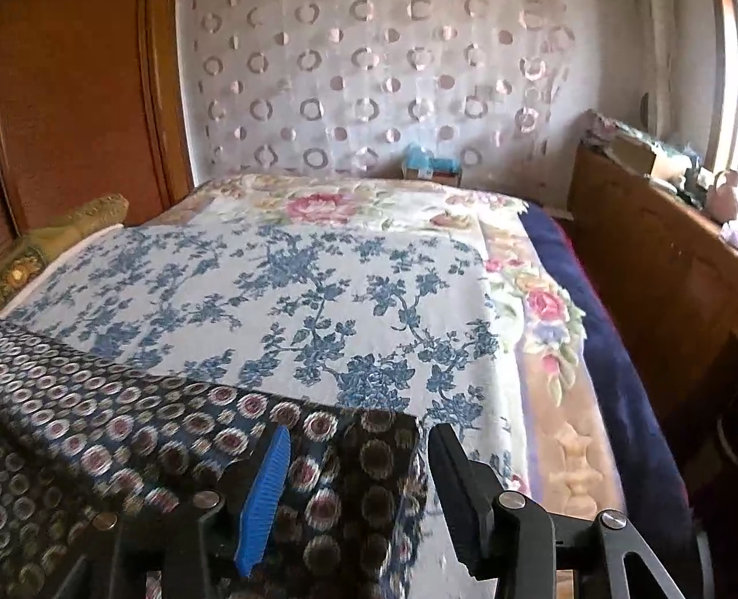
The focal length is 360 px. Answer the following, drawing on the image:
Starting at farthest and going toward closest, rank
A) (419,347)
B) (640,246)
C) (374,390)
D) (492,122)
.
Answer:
(492,122)
(640,246)
(419,347)
(374,390)

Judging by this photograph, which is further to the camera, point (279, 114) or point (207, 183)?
point (279, 114)

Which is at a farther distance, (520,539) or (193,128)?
(193,128)

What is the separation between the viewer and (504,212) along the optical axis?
48.43 inches

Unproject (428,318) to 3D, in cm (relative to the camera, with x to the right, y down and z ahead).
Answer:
(4.8, 1.5, 29.2)

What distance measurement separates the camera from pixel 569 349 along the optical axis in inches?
25.17

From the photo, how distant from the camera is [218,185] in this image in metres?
1.382

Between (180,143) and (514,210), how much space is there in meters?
1.927

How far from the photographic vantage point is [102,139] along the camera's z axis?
0.844 metres

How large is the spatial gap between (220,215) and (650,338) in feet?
5.354

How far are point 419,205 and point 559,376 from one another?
820mm

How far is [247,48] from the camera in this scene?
163.5 cm

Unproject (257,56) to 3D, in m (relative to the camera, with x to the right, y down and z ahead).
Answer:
(-0.619, -1.430, 1.664)

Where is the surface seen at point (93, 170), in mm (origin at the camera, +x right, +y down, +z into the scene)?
(-859, -441, 837)

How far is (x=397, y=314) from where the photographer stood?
29.8 centimetres

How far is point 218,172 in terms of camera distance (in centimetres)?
211.7

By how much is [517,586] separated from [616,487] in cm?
53.6

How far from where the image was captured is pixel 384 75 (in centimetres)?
169.2

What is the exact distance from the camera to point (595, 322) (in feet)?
2.346

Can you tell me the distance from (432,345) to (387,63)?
1.914 m

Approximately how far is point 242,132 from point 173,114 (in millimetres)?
464

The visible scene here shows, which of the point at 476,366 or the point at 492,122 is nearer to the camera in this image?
the point at 476,366

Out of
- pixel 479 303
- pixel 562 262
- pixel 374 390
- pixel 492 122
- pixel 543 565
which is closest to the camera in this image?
pixel 543 565
